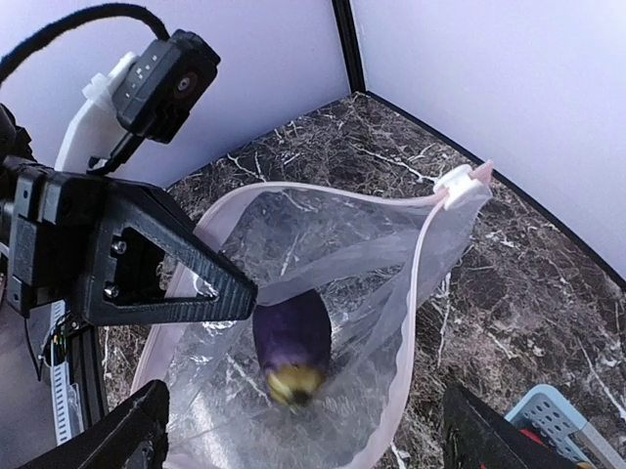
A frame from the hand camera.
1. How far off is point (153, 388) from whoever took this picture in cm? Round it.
8 cm
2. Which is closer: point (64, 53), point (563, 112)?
point (563, 112)
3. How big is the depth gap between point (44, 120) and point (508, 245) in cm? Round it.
9 cm
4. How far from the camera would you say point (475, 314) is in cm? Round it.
36 cm
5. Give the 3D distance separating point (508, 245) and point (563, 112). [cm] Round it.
20 cm
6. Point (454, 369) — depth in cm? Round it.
33 cm
